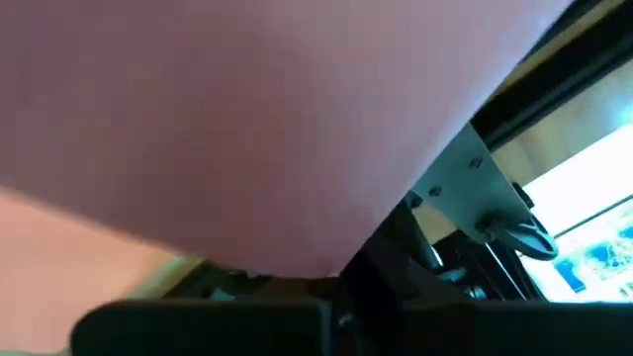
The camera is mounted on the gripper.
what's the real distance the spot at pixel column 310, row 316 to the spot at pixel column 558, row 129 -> Around 28.9 centimetres.
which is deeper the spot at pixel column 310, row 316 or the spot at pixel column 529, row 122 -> It's the spot at pixel column 529, row 122.
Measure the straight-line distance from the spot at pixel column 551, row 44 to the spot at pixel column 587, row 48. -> approx 2.8 centimetres
